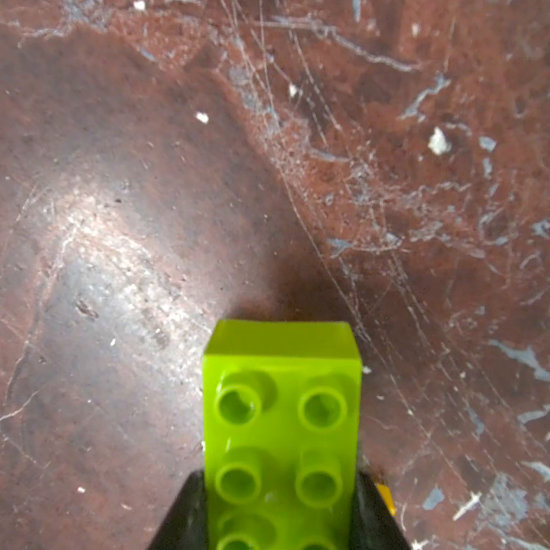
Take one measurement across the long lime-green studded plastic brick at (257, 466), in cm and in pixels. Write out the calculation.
True size ≈ 3.0 cm
Edge pixels: (205, 466), (355, 466)
Size in pixels = 355 - 205 = 150 px
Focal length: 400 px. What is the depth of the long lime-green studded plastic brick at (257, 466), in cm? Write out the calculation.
Depth = focal length * true size / size in pixels = 400 * 3.0 / 150 = 8.0 cm
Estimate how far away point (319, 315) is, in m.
0.121
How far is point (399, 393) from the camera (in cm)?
12.5
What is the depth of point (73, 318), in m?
0.127
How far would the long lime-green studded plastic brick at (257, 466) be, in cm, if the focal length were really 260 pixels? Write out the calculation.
Depth = focal length * true size / size in pixels = 260 * 3.0 / 150 = 5.2 cm
